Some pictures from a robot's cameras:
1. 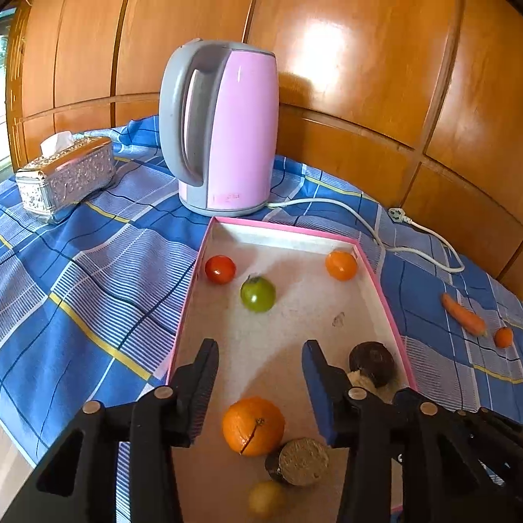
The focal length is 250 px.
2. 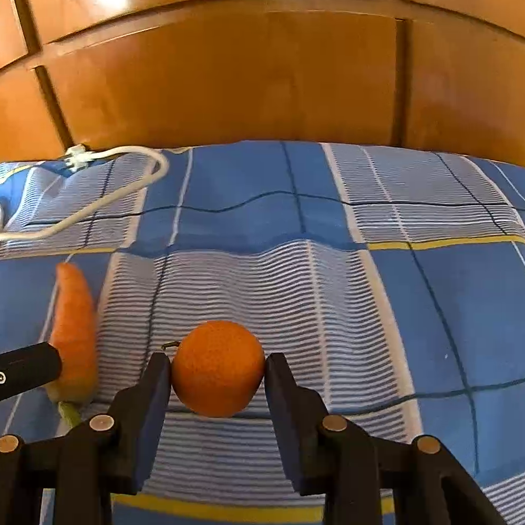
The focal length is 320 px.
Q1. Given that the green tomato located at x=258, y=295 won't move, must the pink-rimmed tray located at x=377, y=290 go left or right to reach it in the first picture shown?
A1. Left

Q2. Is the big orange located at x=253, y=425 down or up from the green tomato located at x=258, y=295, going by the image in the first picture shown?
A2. Down

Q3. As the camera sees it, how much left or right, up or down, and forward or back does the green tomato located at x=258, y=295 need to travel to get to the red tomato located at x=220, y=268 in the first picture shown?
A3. Left 1.4 inches; up 0.9 inches; forward 1.0 inches

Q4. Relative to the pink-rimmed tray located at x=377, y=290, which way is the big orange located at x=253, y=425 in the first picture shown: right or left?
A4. Left

